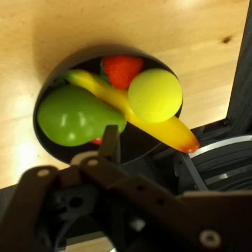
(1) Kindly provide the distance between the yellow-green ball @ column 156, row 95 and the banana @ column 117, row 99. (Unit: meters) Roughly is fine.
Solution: 0.05 meters.
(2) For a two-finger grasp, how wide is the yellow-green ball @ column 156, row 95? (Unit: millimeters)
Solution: 62 millimeters.
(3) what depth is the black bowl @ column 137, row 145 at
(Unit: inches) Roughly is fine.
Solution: 14 inches.
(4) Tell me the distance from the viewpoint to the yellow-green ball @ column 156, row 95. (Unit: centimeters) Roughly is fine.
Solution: 28 centimeters.
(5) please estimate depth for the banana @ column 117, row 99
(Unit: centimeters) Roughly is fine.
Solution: 30 centimeters.
